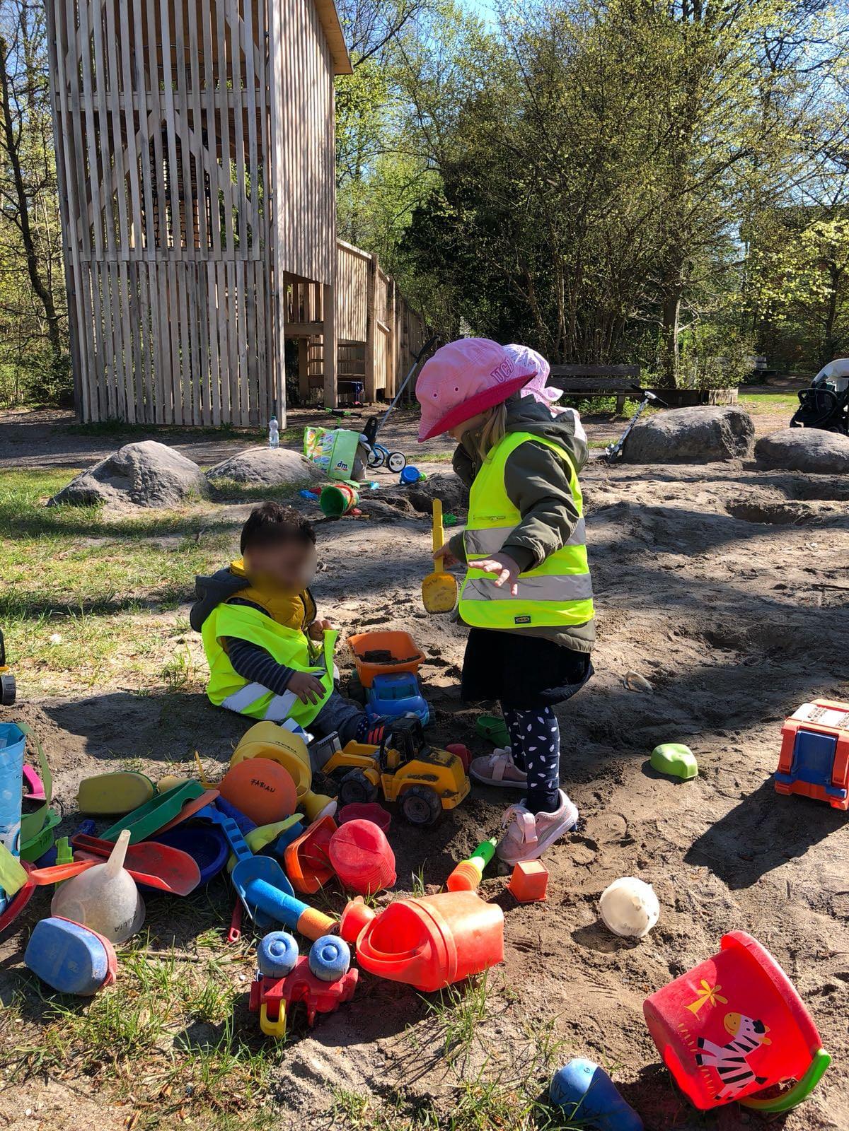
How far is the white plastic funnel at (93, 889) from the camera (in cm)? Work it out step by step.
Edge pixels: (123, 830), (123, 944)
Real size ~ 28.1 cm
Size in pixels = 944 - 830 = 114 px
Focal length ~ 850 px
Depth = focal length * real size / size in pixels = 850 * 28.1 / 114 = 209.5 cm
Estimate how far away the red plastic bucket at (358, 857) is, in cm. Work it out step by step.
Edge pixels: (362, 819), (362, 895)
Real size ~ 21.0 cm
Size in pixels = 895 - 819 = 76 px
Depth = focal length * real size / size in pixels = 850 * 21.0 / 76 = 234.9 cm
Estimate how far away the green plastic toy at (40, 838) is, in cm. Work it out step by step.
Edge pixels: (19, 854), (62, 818)
Real size ~ 15.3 cm
Size in pixels = sqrt((62 - 19)**2 + (854 - 818)**2) = 56 px
Depth = focal length * real size / size in pixels = 850 * 15.3 / 56 = 232.2 cm
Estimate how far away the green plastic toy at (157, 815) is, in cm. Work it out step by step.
Edge pixels: (113, 842), (200, 783)
Real size ~ 30.4 cm
Size in pixels = sqrt((200 - 113)**2 + (842 - 783)**2) = 105 px
Depth = focal length * real size / size in pixels = 850 * 30.4 / 105 = 246.1 cm
